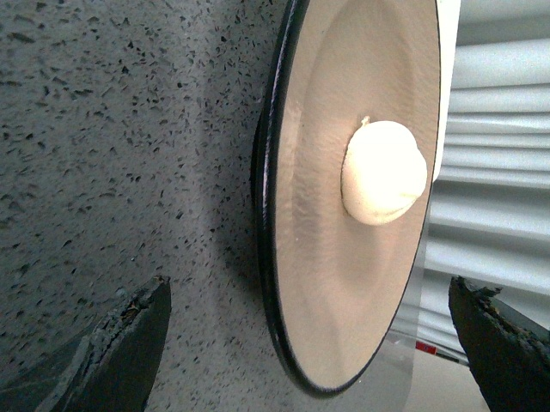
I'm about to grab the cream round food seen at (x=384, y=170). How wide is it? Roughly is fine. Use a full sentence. The cream round food seen at (x=384, y=170) is roughly 45 mm across.
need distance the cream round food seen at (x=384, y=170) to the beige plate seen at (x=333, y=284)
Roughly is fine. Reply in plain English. Straight-line distance, the cream round food seen at (x=384, y=170) to the beige plate seen at (x=333, y=284): 67 mm.
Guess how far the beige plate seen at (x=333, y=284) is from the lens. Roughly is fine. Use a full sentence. In this image, the depth of the beige plate seen at (x=333, y=284) is roughly 188 mm.
